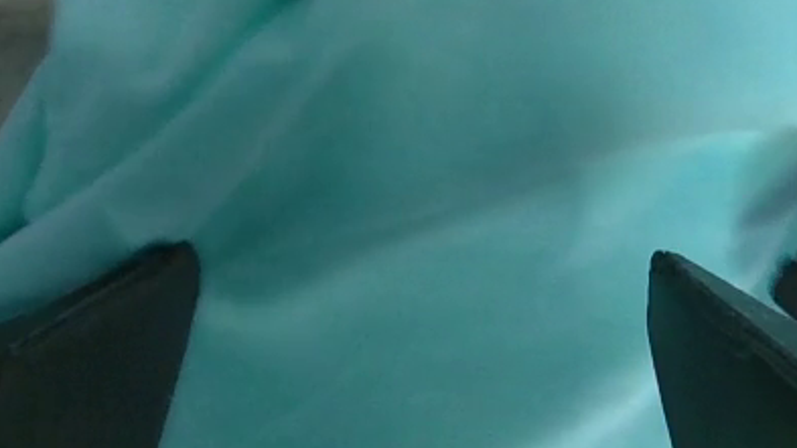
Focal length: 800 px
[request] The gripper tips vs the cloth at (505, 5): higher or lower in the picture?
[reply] In the picture, the gripper tips appear lower than the cloth at (505, 5).
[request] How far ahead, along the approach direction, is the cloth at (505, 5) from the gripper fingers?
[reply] 4.1 cm from the fingertips.
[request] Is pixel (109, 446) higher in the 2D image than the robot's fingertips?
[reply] No.
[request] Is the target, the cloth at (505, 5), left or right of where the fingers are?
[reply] Hmm, right.
